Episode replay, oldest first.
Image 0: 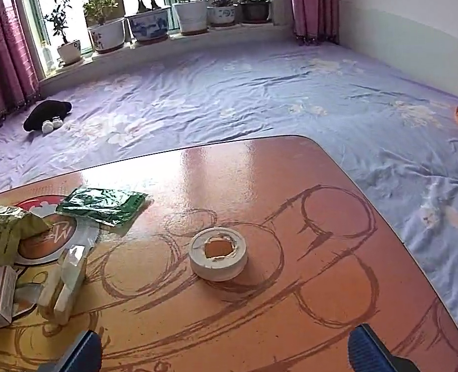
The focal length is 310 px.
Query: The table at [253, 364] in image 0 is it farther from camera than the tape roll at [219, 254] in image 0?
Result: no
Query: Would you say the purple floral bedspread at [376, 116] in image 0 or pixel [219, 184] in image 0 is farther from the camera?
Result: the purple floral bedspread at [376, 116] in image 0
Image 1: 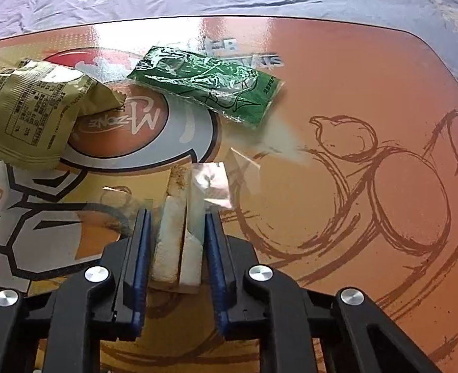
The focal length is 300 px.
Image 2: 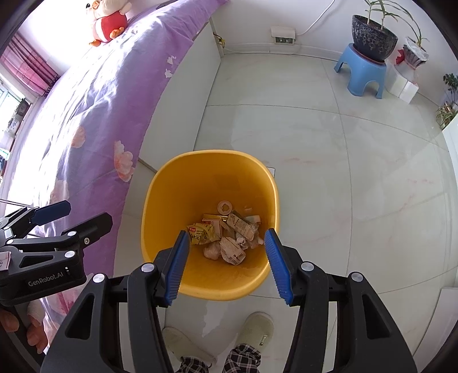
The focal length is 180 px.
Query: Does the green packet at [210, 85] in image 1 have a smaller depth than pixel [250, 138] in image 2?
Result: yes
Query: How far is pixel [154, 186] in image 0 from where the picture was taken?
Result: 28.8 cm
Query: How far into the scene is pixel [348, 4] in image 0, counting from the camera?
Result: 155.4 cm
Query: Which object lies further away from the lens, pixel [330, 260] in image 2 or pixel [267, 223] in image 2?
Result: pixel [330, 260] in image 2
